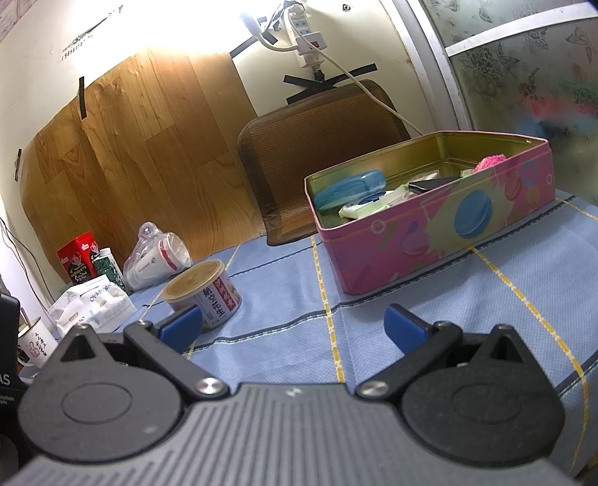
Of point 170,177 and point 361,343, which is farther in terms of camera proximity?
point 170,177

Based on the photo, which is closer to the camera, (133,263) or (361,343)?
(361,343)

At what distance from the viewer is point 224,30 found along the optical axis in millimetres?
480

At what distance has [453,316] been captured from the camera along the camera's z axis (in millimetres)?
170

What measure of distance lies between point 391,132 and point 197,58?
463 millimetres

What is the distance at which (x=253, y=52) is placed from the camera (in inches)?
20.10

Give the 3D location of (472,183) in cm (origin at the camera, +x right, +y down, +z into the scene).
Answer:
(16.1, -5.1, 20.6)

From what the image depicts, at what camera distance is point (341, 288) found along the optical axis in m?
0.258

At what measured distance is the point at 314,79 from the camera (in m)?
0.540

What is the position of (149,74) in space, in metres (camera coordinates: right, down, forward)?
(-0.326, -0.381, 0.497)

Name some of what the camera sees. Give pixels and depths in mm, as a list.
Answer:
- open pink biscuit tin [441,239]: 226 mm
- blue case [350,189]: 414 mm

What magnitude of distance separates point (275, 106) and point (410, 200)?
1.485ft

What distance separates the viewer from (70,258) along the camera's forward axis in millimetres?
508

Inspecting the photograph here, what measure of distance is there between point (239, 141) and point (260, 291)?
36.9 cm

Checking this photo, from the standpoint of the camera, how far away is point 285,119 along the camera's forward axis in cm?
54.4

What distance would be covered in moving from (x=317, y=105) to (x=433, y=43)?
32.9 cm

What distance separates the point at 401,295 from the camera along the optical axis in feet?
0.714

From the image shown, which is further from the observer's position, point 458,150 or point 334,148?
point 334,148
